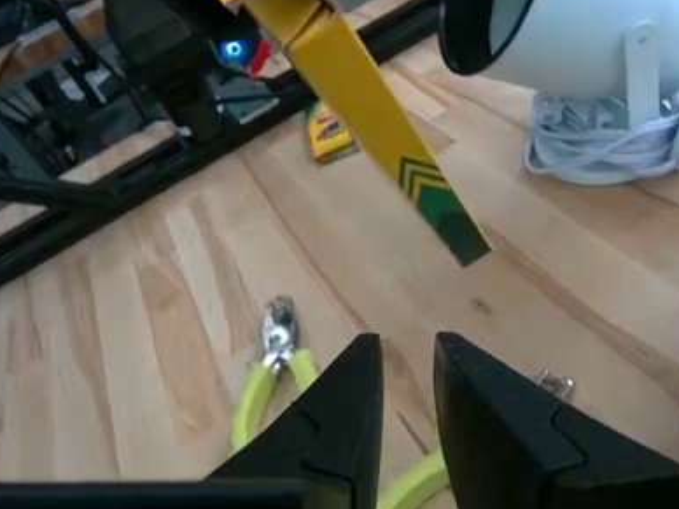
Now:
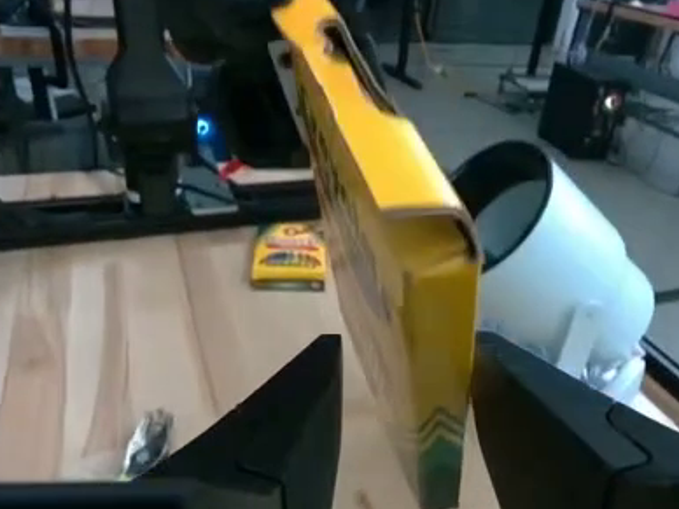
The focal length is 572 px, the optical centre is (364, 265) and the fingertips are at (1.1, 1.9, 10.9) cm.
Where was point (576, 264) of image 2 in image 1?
out of view
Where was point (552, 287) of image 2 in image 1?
[584, 29]
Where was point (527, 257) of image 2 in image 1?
[543, 12]
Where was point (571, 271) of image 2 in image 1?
[595, 0]
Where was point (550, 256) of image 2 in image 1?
out of view
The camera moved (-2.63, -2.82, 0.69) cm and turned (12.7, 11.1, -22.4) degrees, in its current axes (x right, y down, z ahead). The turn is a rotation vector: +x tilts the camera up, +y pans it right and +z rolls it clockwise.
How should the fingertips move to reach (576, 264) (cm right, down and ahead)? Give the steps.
Same point in image 1: out of view, so can't triangulate
Depth by eye ≈ 34.8 cm
Right of the camera = (x − centre x) × depth / focal length = (576 − 364) × 34.8 / 572 = 12.9 cm
Down from the camera = (y − centre y) × depth / focal length = (264 − 265) × 34.8 / 572 = -0.1 cm
Offset = (right, down, depth) − fingertips = (12.9, -0.1, 34.8) − (1.1, 1.9, 10.9) = (11.8, -2.0, 23.9) cm
Would the fingertips close on that exact spot? no
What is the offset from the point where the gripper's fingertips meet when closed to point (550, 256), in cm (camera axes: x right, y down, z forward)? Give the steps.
Same point in image 1: out of view, so can't triangulate
Depth by eye ≈ 33.7 cm
Right of the camera = (x − centre x) × depth / focal length = (550 − 364) × 33.7 / 572 = 11.0 cm
Down from the camera = (y − centre y) × depth / focal length = (256 − 265) × 33.7 / 572 = -0.5 cm
Offset = (right, down, depth) − fingertips = (11.0, -0.5, 33.7) − (1.1, 1.9, 10.9) = (9.9, -2.4, 22.8) cm
Would the fingertips close on that exact spot? no
